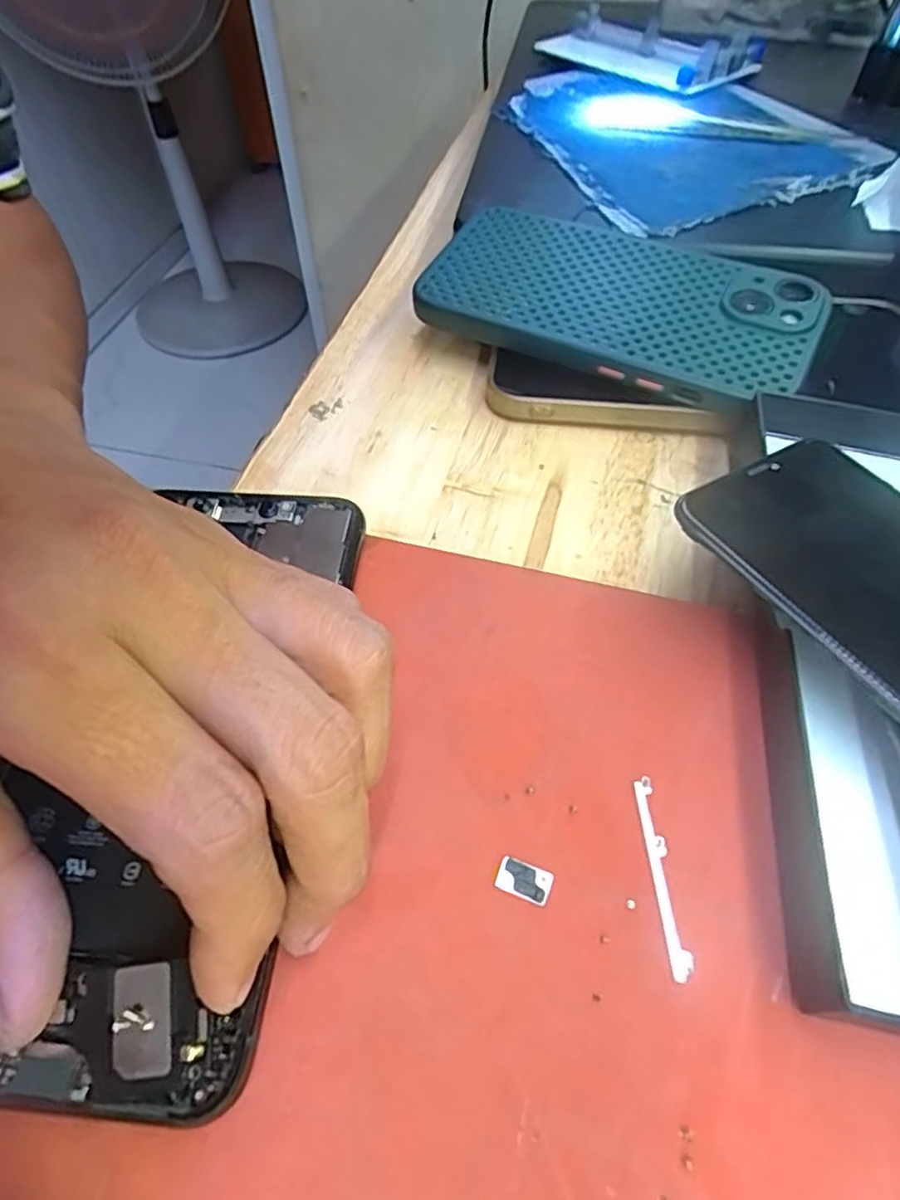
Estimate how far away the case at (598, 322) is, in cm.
25.3
